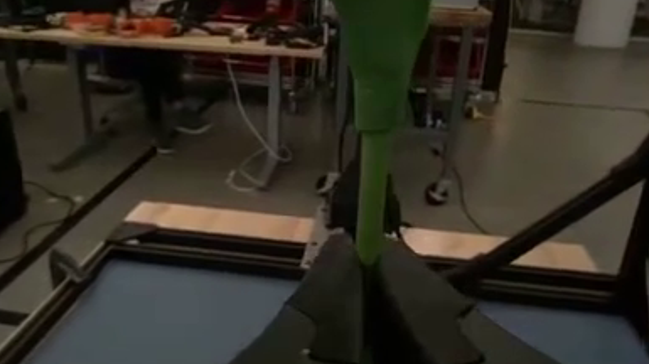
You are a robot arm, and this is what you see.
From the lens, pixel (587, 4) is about 223.4 in away.
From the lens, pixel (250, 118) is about 147.6 in away.
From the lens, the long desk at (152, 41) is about 107.1 in away.
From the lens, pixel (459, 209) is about 109.5 in away.
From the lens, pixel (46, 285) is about 83.5 in away.
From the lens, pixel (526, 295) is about 29.0 in away.
